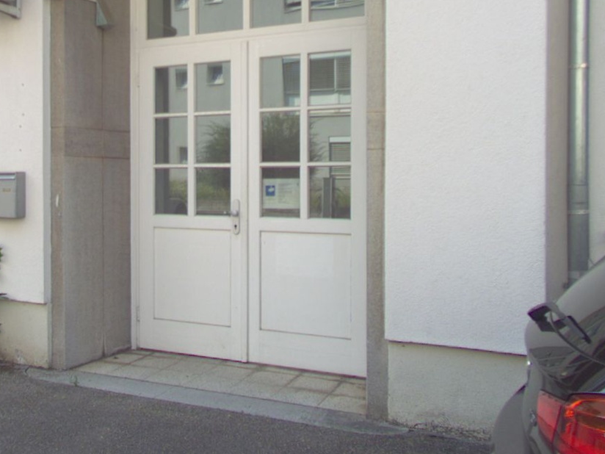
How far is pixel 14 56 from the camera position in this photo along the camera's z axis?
16.1 feet

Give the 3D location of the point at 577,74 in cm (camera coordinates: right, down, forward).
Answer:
(146, -82, 437)

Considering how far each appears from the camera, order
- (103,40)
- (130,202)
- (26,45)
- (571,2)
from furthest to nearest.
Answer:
(130,202), (103,40), (26,45), (571,2)

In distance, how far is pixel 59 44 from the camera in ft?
16.0

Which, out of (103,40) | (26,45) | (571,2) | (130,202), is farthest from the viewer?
(130,202)

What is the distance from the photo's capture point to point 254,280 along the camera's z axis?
17.5 ft

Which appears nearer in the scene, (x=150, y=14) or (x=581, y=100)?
(x=581, y=100)

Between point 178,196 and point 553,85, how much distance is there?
386cm

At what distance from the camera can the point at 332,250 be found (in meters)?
5.19

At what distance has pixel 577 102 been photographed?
421 cm

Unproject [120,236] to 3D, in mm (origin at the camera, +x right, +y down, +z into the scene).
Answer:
(-1410, 83, 5580)

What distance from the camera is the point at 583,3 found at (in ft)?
13.7

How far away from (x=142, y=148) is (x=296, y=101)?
50.9 inches

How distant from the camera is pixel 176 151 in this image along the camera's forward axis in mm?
6718

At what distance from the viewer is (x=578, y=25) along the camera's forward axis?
4365 millimetres

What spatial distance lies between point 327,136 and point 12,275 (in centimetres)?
509

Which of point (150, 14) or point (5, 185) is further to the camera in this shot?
point (150, 14)

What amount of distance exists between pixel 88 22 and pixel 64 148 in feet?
3.11

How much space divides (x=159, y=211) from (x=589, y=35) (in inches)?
122

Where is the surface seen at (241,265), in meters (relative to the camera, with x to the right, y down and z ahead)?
(-0.46, 0.27, 5.42)

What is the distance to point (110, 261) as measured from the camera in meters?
5.44

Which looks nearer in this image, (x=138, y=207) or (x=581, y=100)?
(x=581, y=100)

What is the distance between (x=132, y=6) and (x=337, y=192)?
14.2 feet
